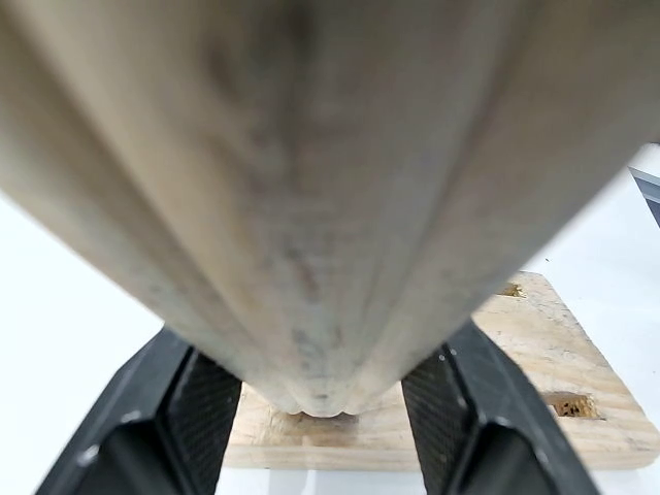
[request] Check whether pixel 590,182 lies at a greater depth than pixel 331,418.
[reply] No
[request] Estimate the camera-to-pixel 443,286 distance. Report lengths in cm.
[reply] 4.9
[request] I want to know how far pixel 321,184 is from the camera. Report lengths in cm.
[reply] 3.5
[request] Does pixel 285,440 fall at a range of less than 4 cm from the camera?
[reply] No
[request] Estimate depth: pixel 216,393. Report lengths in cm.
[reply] 6.9
